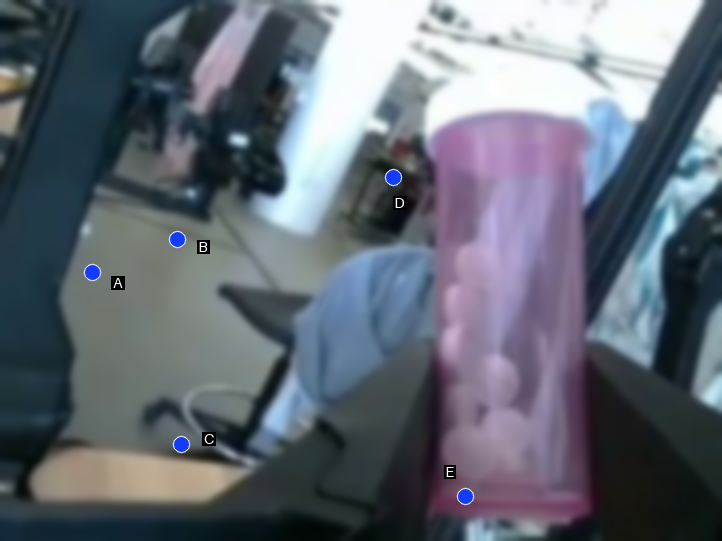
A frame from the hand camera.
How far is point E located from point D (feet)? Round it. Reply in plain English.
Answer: The straight-line distance between point E and point D is 15 feet.
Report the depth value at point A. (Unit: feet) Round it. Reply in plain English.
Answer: Looking through the camera, point A is about 10 feet away.
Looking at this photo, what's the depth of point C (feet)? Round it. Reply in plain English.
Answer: From the viewpoint of this photo, point C is 7 feet away.
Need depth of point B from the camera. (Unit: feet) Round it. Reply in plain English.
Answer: In camera coordinates, point B has a depth of 13 feet.
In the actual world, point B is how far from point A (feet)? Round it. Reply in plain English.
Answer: The actual distance between point B and point A is close to 3 feet.
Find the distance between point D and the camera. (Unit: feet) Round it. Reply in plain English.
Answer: Point D lies at roughly 16 feet from the camera.
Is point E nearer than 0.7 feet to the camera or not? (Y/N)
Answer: Y
